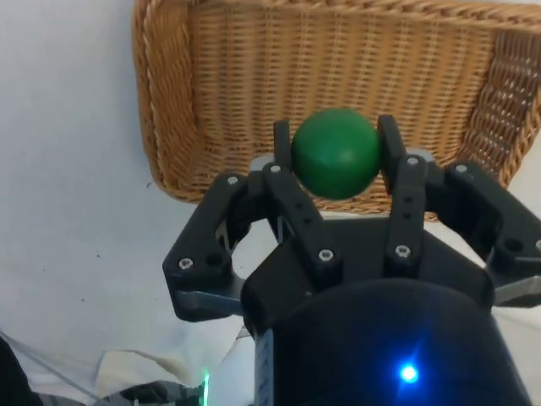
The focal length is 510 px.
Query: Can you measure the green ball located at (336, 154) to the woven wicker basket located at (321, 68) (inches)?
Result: 9.0 inches
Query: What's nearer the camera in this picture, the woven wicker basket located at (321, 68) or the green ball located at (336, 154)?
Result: the green ball
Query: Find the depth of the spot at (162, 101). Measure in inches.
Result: 15.0 inches
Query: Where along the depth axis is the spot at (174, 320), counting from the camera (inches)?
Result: 25.7 inches
